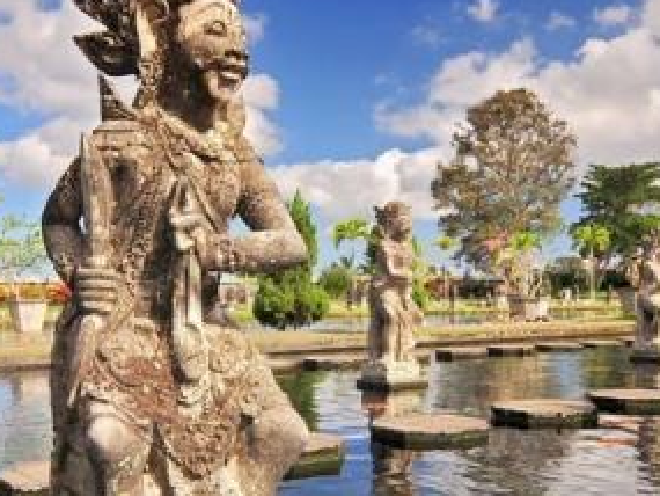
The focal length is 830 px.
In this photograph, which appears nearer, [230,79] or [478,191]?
[230,79]

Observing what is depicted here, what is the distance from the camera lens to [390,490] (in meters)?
6.76

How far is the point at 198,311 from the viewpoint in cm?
332

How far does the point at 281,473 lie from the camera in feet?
11.2

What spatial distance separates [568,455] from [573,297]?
49254 millimetres

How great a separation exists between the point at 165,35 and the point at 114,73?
330 mm

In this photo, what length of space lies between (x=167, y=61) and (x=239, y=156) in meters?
0.48

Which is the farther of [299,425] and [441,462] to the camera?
[441,462]

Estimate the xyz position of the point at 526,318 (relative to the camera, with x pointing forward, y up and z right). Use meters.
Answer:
(32.47, -2.82, 7.83)

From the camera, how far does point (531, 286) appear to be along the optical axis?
4834cm

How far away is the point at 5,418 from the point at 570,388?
862 cm

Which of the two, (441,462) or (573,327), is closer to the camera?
(441,462)

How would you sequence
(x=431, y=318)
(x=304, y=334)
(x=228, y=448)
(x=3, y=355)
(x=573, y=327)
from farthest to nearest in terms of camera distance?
(x=431, y=318)
(x=573, y=327)
(x=304, y=334)
(x=3, y=355)
(x=228, y=448)

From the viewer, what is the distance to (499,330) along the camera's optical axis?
25.2 metres

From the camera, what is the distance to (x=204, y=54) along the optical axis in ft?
11.4

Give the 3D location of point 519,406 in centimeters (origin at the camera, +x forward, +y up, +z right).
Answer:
(983, -193, 231)

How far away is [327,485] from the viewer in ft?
22.8

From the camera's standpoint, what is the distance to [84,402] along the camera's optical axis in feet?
10.2

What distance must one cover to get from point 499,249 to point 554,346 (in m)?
32.1

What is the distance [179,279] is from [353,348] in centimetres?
1701

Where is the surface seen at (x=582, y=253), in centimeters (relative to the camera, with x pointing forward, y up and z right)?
(6000, -46, 1850)

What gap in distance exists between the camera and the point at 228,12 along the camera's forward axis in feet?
11.6

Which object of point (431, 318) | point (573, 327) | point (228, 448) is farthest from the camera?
point (431, 318)
